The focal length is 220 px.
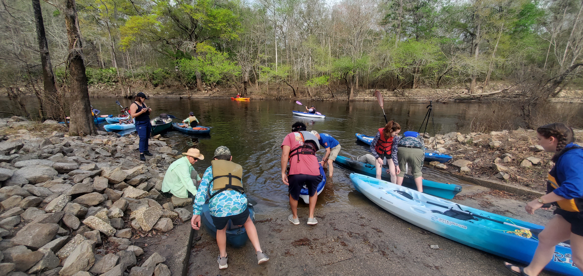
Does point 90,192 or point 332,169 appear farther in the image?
point 332,169

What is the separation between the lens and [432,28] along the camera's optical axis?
1156 inches

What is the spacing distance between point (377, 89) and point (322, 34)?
12.1 m

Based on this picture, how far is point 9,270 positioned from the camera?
1.85 m

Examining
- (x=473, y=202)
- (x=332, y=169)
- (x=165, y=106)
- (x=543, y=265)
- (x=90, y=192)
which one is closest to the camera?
(x=543, y=265)

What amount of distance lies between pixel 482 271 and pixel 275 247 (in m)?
2.77

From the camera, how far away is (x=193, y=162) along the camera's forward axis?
12.1ft

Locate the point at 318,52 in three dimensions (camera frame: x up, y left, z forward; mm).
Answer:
(12097, -3853, 31125)

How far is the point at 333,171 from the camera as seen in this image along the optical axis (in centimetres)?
659

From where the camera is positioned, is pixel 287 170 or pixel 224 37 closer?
pixel 287 170

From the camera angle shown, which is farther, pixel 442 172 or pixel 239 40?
pixel 239 40

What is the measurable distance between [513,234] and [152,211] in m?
5.21

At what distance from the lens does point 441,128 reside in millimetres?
13344

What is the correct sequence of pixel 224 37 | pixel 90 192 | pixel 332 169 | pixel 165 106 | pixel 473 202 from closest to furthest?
pixel 90 192 → pixel 473 202 → pixel 332 169 → pixel 165 106 → pixel 224 37

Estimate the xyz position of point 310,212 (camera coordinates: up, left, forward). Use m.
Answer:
(-1.29, -0.33, 3.78)

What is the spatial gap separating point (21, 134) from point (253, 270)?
790 cm

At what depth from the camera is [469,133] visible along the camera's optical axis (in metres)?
9.38

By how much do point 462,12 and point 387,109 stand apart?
57.0 feet

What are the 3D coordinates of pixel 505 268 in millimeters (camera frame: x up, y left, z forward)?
(-1732, -2826, 2900)

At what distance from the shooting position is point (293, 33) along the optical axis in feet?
108

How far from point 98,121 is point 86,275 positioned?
13660mm

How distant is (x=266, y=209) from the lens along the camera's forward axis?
15.0ft

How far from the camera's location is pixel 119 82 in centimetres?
3188
